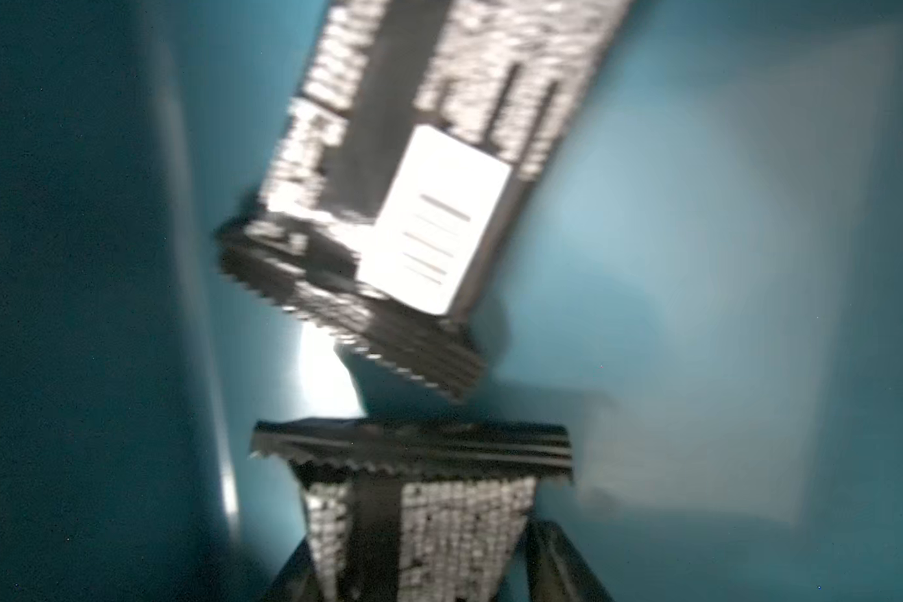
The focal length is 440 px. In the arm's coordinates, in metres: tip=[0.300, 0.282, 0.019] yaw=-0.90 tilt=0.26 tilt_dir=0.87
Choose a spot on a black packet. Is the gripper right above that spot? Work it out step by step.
Black packet: at (414, 567)
Spot straight below the gripper: (446, 554)
Error right in the picture ≈ -0.004 m
Error up in the picture ≈ 0.011 m (as if seen from straight overhead; perspective puts the point's pixel below the landing spot)
Picture right, in the arm's axes = (cos(yaw), sin(yaw)) = (cos(-0.90), sin(-0.90)) = (0.622, -0.783)
Picture up, in the arm's axes = (-sin(yaw), cos(yaw)) = (0.783, 0.622)
Move = error right × picture right + error up × picture up = -0.004 × (0.622, -0.783) + 0.011 × (0.783, 0.622) = (0.006, 0.010) m
Target = tip + move = (0.300, 0.282) + (0.006, 0.010) = (0.306, 0.292) m
Length of the move = √(0.006² + 0.010²) = 0.012 m
Lined up (within 0.02 m)? 0.012 < 0.02, so yes
